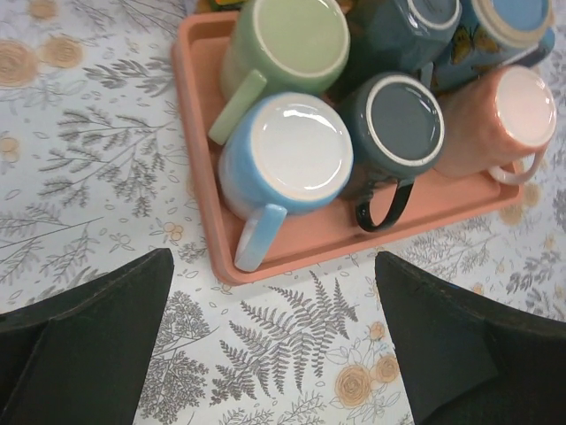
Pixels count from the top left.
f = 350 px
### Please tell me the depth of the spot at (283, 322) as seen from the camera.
About 32 centimeters

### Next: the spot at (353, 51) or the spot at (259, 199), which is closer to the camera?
The spot at (259, 199)

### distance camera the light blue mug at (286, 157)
About 22 centimeters

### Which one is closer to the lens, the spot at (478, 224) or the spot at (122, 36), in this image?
The spot at (122, 36)

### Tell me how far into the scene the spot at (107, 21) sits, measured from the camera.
About 30 centimeters

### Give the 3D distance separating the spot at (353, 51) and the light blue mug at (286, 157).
About 13 centimeters

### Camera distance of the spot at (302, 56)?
About 23 centimeters

